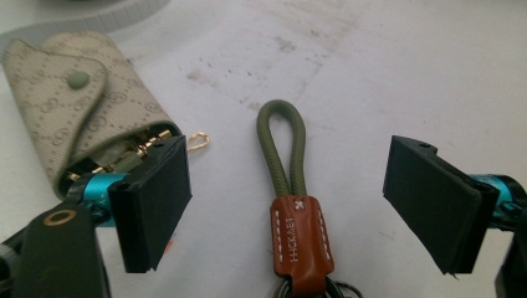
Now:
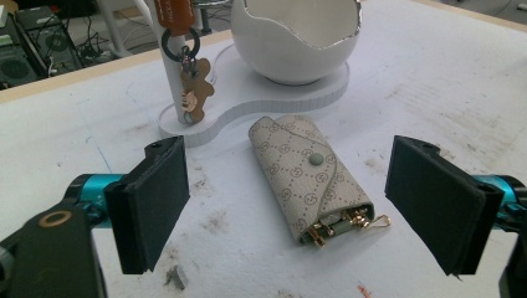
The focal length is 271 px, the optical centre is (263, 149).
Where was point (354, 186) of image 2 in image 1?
[143, 105]
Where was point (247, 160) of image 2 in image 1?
[17, 110]
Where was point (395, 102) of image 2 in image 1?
out of view
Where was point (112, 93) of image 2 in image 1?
out of view
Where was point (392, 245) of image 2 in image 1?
[210, 166]
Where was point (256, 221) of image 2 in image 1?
[19, 189]
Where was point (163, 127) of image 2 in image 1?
out of view
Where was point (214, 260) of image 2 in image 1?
out of view
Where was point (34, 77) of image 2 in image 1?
out of view
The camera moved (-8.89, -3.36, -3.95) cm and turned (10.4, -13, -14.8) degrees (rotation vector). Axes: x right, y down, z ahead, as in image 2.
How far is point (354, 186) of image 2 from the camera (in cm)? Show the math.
Same point in image 1: (143, 105)
Lens distortion: small
Corrected for the turn = (143, 105) rotated by (-10.4, 13, 14.8) degrees = (220, 136)
Shift in x = 220 - 354 = -134 px
Pixels from centre = 220 - 263 = -43 px
Depth = (focal length * move right - pixels from centre * move ahead) / shift = (271 * (-8.89) - (-43) * (-3.95)) / (-134) = (-2409.19 - 169.85) / (-134) = -2579.04 / (-134) = 19.2 cm
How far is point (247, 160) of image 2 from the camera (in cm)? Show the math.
Same point in image 1: (17, 110)
Lens distortion: small
Corrected for the turn = (17, 110) rotated by (-10.4, 13, 14.8) degrees = (124, 117)
Shift in x = 124 - 247 = -123 px
Pixels from centre = 124 - 263 = -139 px
Depth = (focal length * move right - pixels from centre * move ahead) / shift = (271 * (-8.89) - (-139) * (-3.95)) / (-123) = (-2409.19 - 549.05) / (-123) = -2958.24 / (-123) = 24.1 cm
